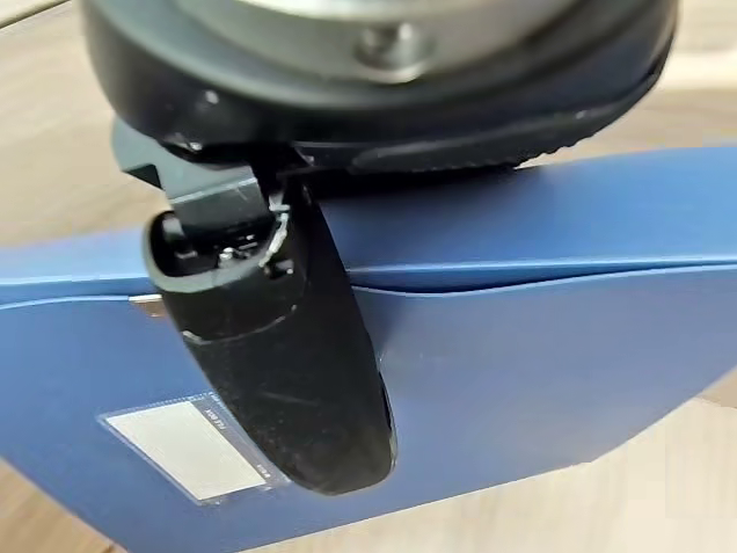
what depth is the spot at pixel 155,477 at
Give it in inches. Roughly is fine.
6

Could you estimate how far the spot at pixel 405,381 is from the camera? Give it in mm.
114

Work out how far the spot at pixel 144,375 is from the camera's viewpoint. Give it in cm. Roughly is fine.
11

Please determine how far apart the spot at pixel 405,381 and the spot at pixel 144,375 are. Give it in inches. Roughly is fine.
3

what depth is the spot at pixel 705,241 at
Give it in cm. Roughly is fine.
8

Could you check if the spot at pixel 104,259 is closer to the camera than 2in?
no

